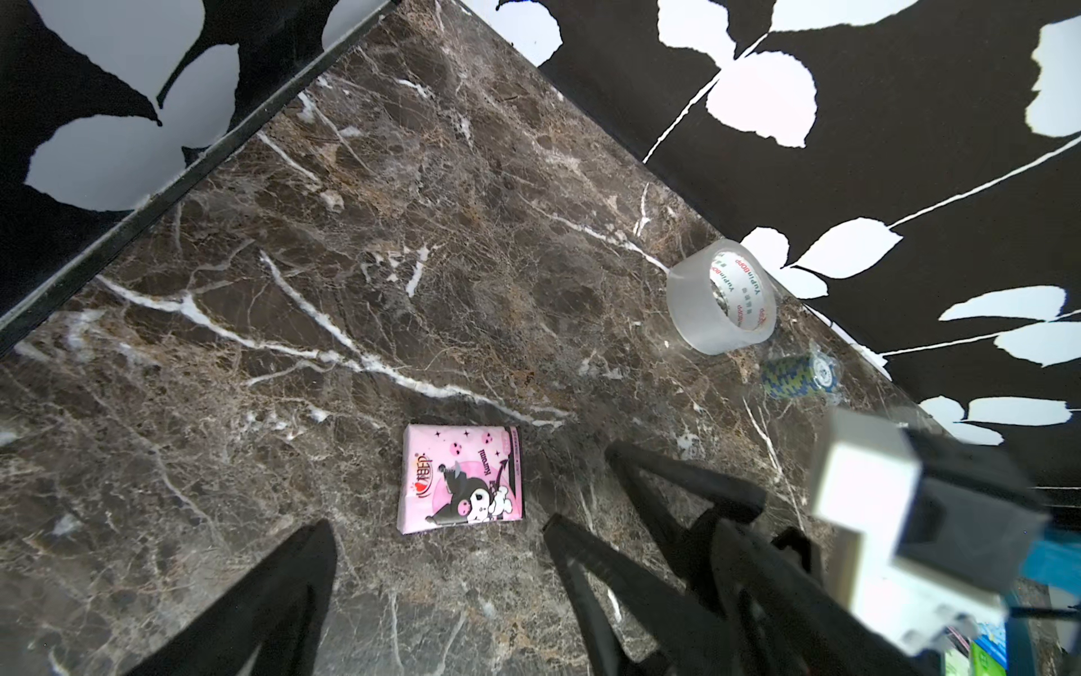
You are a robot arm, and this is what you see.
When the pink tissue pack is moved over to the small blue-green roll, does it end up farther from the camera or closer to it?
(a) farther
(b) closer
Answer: (a) farther
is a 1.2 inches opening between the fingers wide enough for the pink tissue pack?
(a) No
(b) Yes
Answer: (a) No
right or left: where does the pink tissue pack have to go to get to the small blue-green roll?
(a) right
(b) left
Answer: (a) right
